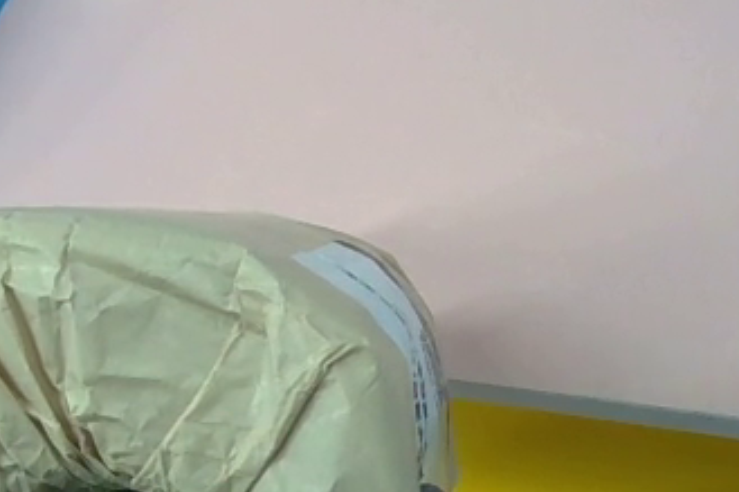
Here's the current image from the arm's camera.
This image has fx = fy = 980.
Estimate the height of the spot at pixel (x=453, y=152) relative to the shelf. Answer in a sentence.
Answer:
It's 0.000 meters up.
